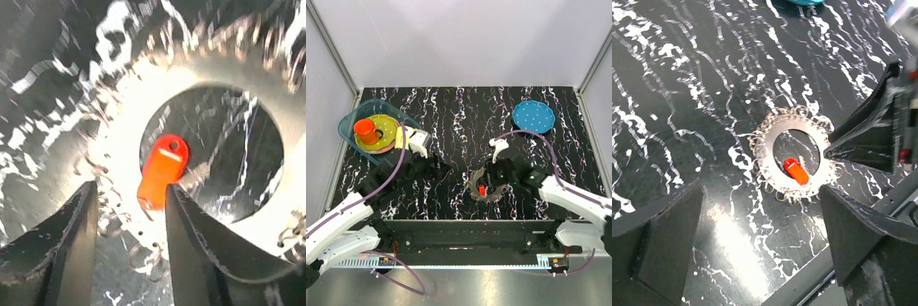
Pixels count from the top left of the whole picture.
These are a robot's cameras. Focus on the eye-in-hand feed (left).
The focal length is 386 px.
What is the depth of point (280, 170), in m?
0.219
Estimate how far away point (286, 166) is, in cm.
21.8
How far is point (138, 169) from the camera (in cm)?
24.5
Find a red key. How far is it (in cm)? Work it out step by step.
Location: (162, 168)
Endpoints: (144, 211), (179, 136)
Span in pixels = sqrt((179 - 144)**2 + (211 - 136)**2) = 83 px
Physical span ~ 5.3 cm
Distance from the camera = focal length * physical span / span in pixels = 386 * 5.3 / 83 = 24.6 cm
